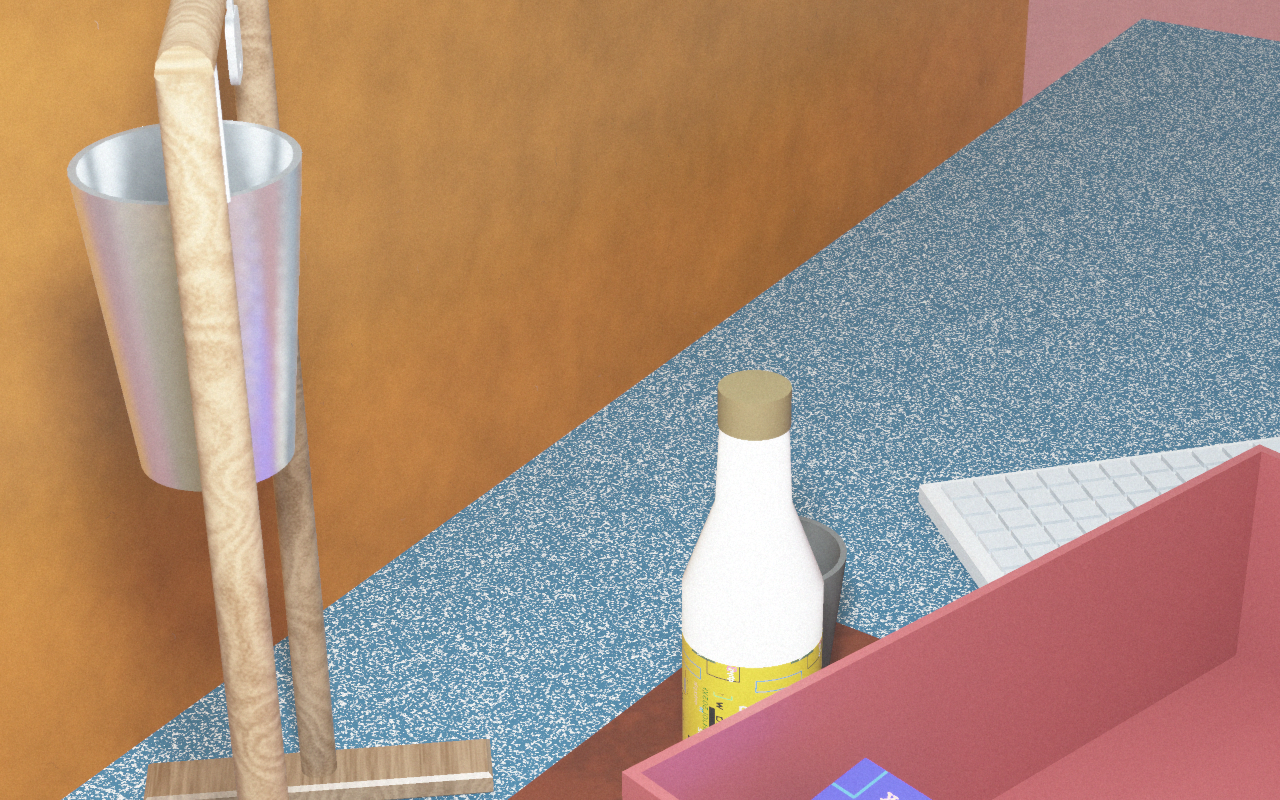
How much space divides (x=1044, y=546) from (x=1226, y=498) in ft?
0.486

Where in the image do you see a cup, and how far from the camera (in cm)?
[152,290], 76.6 cm

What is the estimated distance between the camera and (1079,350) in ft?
4.860

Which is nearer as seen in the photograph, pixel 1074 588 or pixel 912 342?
pixel 1074 588

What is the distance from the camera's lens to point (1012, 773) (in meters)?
1.065

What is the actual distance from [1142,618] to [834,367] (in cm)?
40.8

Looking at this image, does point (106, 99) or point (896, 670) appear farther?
point (106, 99)

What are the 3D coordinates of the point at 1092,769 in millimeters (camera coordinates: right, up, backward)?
(212, -173, -1081)

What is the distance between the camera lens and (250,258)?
0.768m

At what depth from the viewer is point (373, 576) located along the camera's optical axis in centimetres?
124.8

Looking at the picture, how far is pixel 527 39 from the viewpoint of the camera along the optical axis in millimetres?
1458

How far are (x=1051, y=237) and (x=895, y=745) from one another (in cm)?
72.2

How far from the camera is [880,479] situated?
4.381 feet

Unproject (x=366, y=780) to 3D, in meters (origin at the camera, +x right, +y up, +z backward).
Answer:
(-0.126, -0.176, -1.066)

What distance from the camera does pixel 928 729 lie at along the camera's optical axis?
100.8 cm

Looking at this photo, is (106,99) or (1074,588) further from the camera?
(106,99)

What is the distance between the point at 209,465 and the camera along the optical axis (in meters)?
0.692

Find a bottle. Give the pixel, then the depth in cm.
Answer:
[749, 565], 94.8 cm

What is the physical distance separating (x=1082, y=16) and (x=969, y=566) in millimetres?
3468
